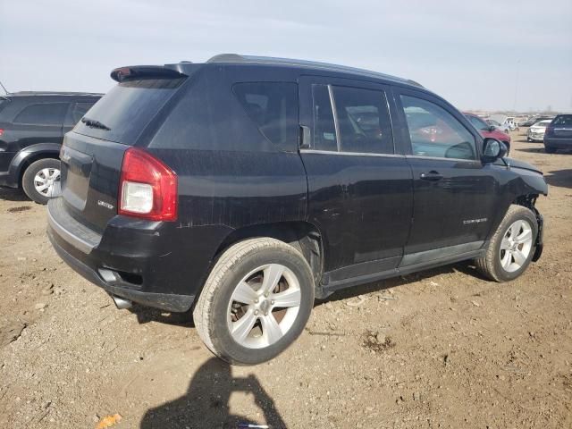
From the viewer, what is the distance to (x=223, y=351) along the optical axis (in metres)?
2.74

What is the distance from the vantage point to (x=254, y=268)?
2744 mm

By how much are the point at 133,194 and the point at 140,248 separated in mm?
298

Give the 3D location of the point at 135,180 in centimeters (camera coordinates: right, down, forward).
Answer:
(-81, -18, 244)

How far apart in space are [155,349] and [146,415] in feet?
2.15

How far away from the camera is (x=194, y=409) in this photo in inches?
98.7

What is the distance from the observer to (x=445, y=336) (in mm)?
3385

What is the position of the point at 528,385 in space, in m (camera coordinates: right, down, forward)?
(1.50, 1.06, 2.82)

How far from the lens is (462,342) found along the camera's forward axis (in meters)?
3.30

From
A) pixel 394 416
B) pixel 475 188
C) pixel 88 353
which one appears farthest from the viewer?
pixel 475 188

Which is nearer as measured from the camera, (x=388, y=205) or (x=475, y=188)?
(x=388, y=205)

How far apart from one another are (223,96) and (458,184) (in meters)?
2.10

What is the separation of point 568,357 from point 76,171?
11.7 feet

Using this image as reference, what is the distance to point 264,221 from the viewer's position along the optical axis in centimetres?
275

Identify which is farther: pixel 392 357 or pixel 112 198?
pixel 392 357

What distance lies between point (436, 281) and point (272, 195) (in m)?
2.46

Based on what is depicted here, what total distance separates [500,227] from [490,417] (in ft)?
7.23

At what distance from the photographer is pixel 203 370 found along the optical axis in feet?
9.36

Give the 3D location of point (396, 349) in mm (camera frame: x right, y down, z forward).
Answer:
(773, 943, 3186)

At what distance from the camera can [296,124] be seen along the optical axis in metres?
2.96

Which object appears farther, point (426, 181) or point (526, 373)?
point (426, 181)

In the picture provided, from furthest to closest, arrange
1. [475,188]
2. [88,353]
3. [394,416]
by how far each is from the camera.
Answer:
[475,188]
[88,353]
[394,416]

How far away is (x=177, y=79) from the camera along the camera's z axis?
272 cm
